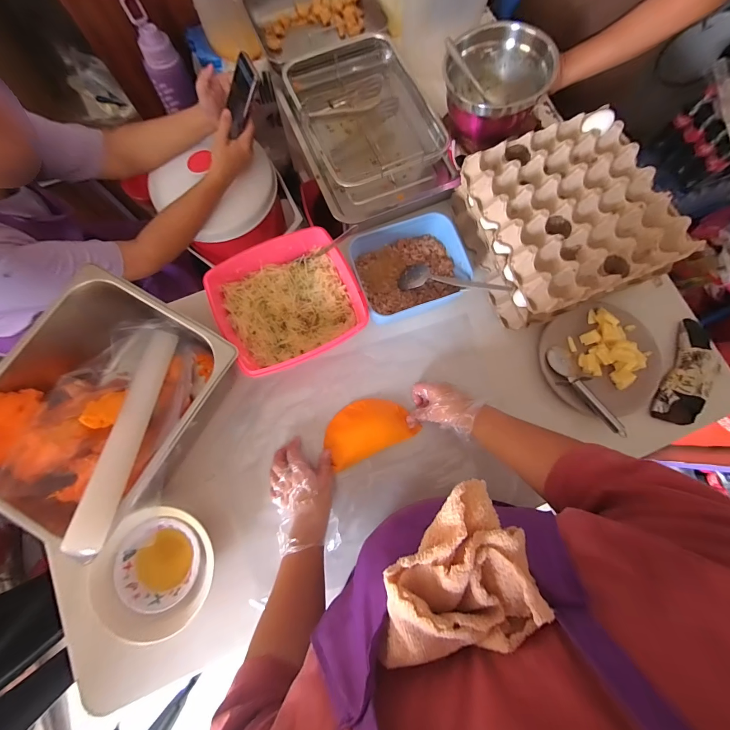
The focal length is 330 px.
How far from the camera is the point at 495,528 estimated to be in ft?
0.70

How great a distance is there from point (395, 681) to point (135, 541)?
1.588 feet

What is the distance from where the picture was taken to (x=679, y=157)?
1.05 m

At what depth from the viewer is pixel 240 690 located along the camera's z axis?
0.33m

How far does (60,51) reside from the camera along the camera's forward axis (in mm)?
949

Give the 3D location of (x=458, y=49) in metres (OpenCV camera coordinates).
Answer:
(0.149, -0.505, 0.531)

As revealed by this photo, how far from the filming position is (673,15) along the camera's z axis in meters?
0.54

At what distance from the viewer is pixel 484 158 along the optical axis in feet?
1.87

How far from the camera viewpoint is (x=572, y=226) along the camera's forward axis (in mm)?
542

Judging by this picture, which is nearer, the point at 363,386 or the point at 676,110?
the point at 363,386

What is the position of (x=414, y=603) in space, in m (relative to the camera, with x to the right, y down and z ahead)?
(0.029, 0.139, 0.194)

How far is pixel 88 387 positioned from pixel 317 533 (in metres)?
0.42

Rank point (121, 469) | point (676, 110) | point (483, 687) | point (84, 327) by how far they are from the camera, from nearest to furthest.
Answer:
point (483, 687)
point (121, 469)
point (84, 327)
point (676, 110)

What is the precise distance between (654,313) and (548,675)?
0.68 metres

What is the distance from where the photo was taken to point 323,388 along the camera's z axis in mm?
597

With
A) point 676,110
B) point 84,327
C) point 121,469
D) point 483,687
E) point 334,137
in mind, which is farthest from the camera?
point 676,110

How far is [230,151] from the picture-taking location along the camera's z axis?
0.62 meters

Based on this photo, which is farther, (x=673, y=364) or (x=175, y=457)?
(x=673, y=364)

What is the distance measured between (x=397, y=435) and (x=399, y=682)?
370 mm

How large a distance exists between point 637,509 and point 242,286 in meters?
0.58

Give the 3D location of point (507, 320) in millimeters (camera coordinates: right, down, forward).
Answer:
(268, -85, 627)

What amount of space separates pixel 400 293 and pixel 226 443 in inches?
16.25

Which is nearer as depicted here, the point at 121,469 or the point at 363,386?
the point at 121,469
